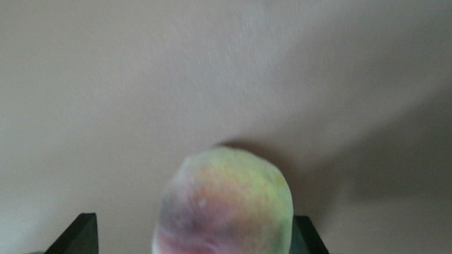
Distance from the claw tips to the peach is estimated at 2.3 centimetres.
